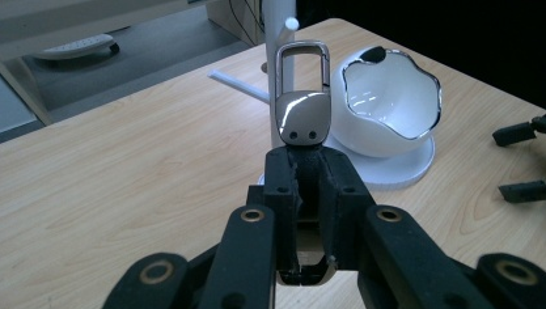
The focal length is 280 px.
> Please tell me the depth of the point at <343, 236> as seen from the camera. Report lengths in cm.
roughly 8.0 centimetres
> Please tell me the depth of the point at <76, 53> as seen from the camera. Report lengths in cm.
roughly 154.7 centimetres
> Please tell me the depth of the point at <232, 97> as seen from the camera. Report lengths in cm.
roughly 45.6 centimetres
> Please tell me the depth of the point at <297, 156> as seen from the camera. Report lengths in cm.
roughly 10.7 centimetres
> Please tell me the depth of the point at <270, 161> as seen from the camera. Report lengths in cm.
roughly 9.9 centimetres
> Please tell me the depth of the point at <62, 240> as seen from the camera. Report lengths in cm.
roughly 29.4 centimetres
